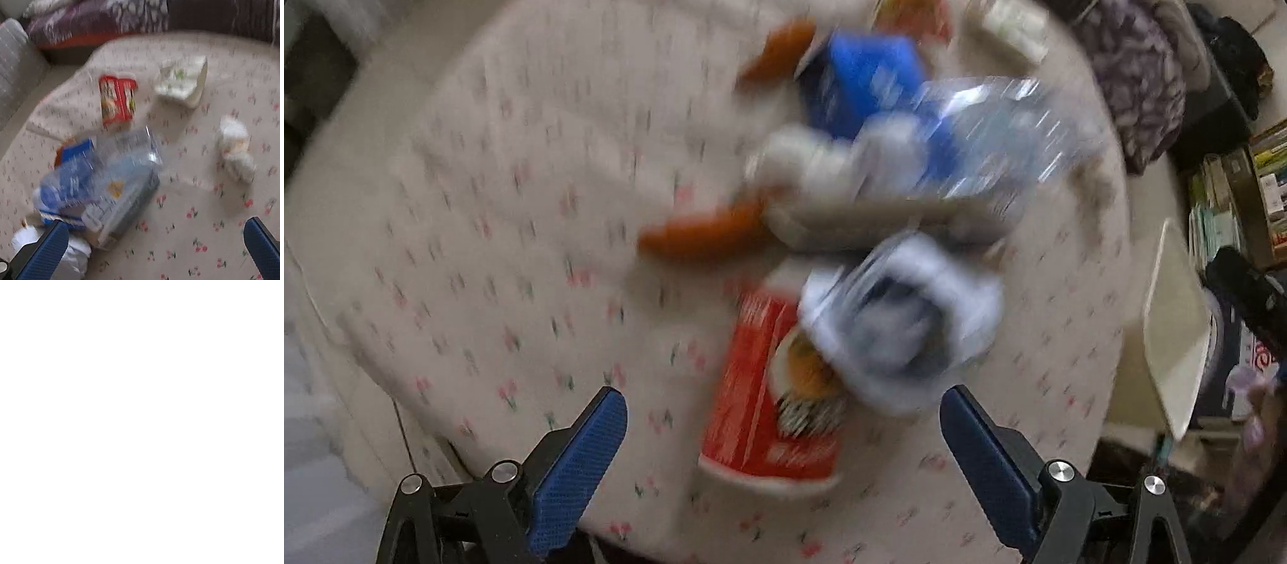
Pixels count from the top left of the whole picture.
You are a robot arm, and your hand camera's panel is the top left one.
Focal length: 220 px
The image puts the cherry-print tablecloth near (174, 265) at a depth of 21.3 cm.
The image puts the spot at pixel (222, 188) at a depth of 24.2 cm.
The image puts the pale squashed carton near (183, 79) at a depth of 32.9 cm.
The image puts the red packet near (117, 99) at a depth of 34.6 cm.
